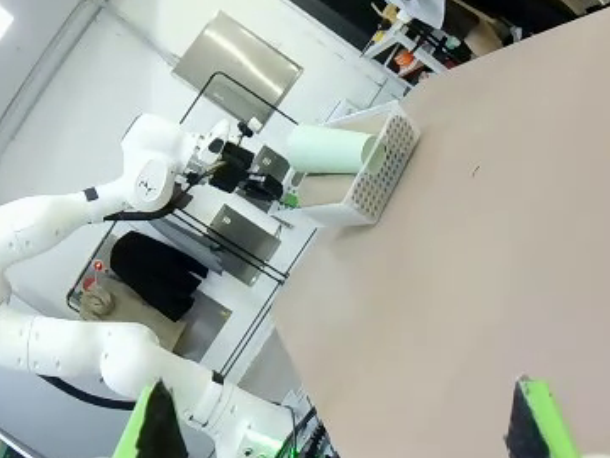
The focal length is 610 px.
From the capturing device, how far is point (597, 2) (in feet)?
7.606

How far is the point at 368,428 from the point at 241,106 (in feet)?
13.060

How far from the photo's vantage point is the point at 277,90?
4424 millimetres

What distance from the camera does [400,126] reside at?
99.6 centimetres

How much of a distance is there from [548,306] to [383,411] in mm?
216

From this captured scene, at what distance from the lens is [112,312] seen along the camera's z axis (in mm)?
4098

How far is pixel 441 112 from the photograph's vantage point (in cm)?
99.8

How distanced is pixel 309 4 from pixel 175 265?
216.6 centimetres

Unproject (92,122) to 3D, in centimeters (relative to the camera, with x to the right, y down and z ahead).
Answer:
(-154.7, -75.7, 425.6)

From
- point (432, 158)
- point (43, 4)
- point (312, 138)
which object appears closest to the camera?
point (432, 158)

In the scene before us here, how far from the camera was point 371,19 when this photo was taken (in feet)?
14.816

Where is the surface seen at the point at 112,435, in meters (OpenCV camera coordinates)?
(-1.398, 1.490, 4.162)

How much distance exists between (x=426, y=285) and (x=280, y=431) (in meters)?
0.565

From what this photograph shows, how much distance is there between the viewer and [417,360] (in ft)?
1.950

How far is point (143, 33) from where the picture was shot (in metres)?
4.288

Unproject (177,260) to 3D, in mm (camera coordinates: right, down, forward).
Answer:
(-886, 219, 4212)

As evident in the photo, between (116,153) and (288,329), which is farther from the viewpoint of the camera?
(116,153)

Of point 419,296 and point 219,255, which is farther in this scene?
point 219,255

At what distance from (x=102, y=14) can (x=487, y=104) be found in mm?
4089

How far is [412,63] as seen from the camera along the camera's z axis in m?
3.463

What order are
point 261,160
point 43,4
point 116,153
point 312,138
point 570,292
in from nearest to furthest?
point 570,292 < point 312,138 < point 261,160 < point 43,4 < point 116,153

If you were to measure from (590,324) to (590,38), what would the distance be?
399mm
